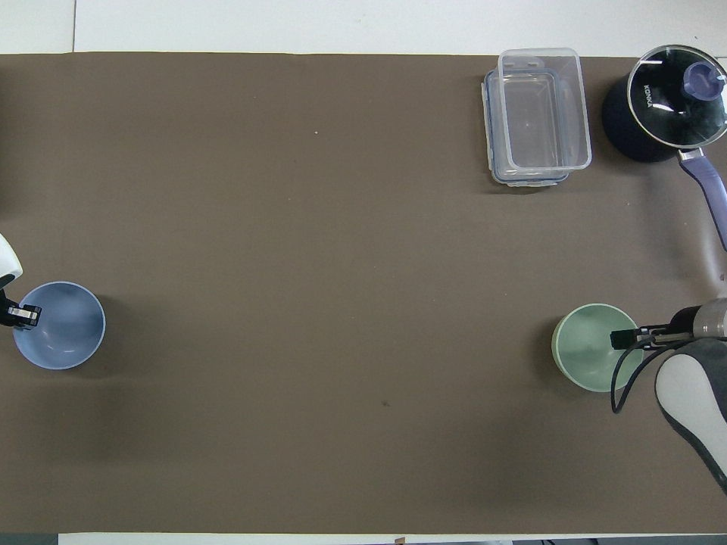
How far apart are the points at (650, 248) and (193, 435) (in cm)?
80.8
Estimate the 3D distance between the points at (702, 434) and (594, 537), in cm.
42.7
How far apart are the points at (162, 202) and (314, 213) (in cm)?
25.8
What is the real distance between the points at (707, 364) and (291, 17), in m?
0.787
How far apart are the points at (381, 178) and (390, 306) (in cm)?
21.6
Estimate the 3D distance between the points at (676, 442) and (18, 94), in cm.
122.7
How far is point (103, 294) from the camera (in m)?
0.851
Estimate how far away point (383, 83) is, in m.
0.892
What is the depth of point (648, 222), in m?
0.866
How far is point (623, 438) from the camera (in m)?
0.829
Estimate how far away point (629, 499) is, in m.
0.814
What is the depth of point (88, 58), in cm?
89.5
